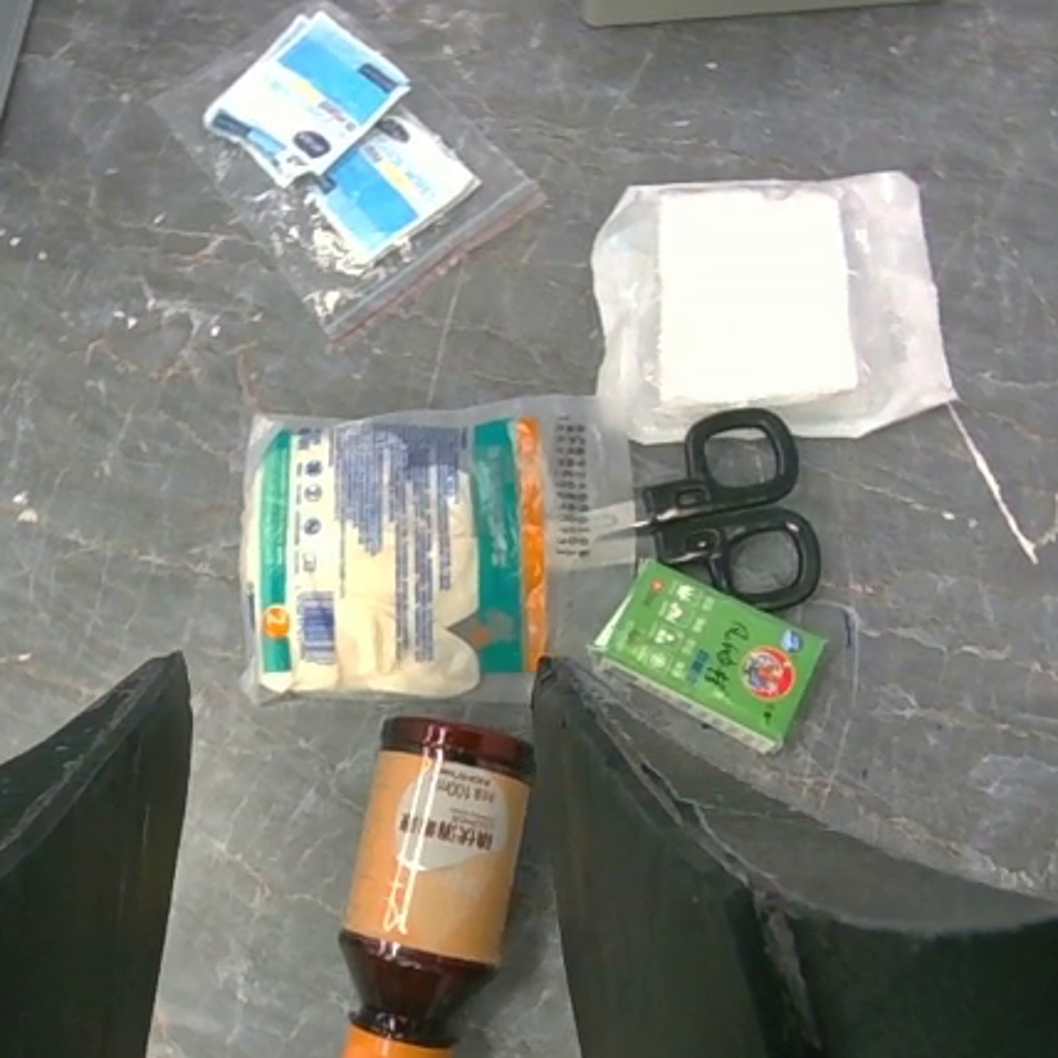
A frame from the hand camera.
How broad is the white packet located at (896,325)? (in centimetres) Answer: 10.8
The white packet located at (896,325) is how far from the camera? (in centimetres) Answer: 34.5
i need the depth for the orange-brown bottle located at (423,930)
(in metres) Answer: 0.271
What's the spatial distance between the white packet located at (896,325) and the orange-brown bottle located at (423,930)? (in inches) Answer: 9.6
